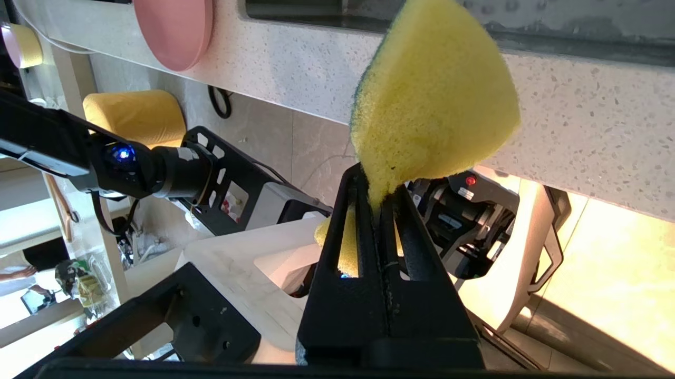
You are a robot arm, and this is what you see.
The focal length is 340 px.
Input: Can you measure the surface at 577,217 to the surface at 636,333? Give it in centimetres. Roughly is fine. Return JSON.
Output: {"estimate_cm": 39}
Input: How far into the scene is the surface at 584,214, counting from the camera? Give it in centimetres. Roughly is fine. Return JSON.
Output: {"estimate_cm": 103}
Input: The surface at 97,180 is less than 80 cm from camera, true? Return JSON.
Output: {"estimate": true}
